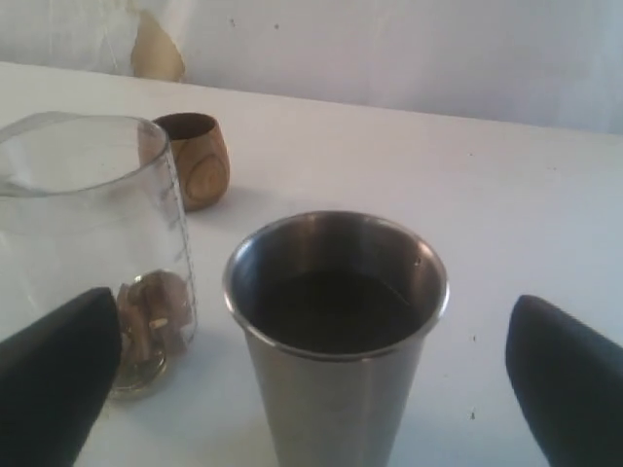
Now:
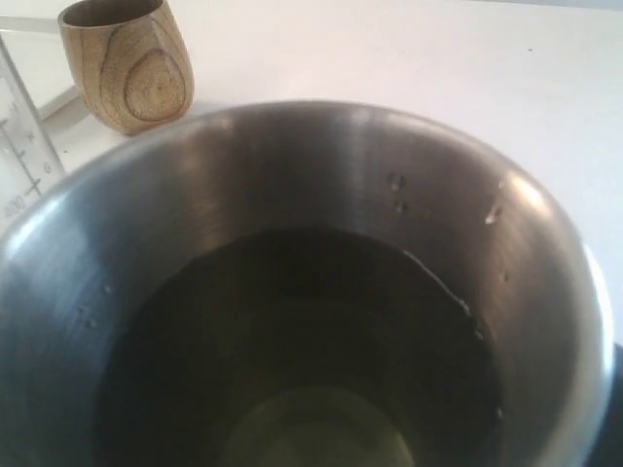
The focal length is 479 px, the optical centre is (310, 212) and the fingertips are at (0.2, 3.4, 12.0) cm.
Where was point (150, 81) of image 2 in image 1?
[204, 174]
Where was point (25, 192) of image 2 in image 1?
[182, 249]
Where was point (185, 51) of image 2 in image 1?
[227, 154]
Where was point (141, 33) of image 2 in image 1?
[202, 144]
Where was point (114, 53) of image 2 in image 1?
[183, 157]
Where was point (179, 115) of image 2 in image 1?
[219, 196]
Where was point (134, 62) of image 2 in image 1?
[196, 163]
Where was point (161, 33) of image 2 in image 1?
[214, 143]
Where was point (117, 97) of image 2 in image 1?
[181, 185]
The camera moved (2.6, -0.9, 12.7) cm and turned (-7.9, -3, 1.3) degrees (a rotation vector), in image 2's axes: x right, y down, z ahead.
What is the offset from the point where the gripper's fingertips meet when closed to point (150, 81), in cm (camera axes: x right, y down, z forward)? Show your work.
Same point in image 1: (204, 174)
Lens distortion: small
Without the rotation = (204, 174) rotated by (7.9, 3, -1.3) degrees = (227, 109)
Disparity in x = 227 - 150 = 77 px
Pixels from centre = 227 - 310 = -83 px
Depth = (focal length × move right - pixels from centre × move ahead) / disparity = (479 × 2.6 - (-83) × 12.7) / 77 = (1245.4 - (-1054.1)) / 77 = 2299.5 / 77 = 29.9 cm
Right of the camera = (x - centre x) × depth / focal length = (150 - 310) × 29.9 / 479 = -10.0 cm
Down from the camera = (y - centre y) × depth / focal length = (81 - 212) × 29.9 / 479 = -8.2 cm
From the fingertips = (right, down, depth) - fingertips = (-10.0, -8.2, 29.9) - (0.2, 3.4, 12.0) = (-10.2, -11.6, 17.9) cm
Is that point where the fingertips would close? no
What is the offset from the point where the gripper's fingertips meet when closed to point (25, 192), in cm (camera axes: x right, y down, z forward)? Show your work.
Same point in image 1: (182, 249)
Lens distortion: small
Without the rotation = (182, 249) rotated by (7.9, 3, -1.3) degrees = (209, 185)
Disparity in x = 209 - 25 = 184 px
Pixels from centre = 209 - 310 = -101 px
Depth = (focal length × move right - pixels from centre × move ahead) / disparity = (479 × 2.6 - (-101) × 12.7) / 184 = (1245.4 - (-1282.7)) / 184 = 2528.1 / 184 = 13.7 cm
Right of the camera = (x - centre x) × depth / focal length = (25 - 310) × 13.7 / 479 = -8.2 cm
Down from the camera = (y - centre y) × depth / focal length = (192 - 212) × 13.7 / 479 = -0.6 cm
From the fingertips = (right, down, depth) - fingertips = (-8.2, -0.6, 13.7) - (0.2, 3.4, 12.0) = (-8.4, -4.0, 1.7) cm
Is that point where the fingertips would close? no
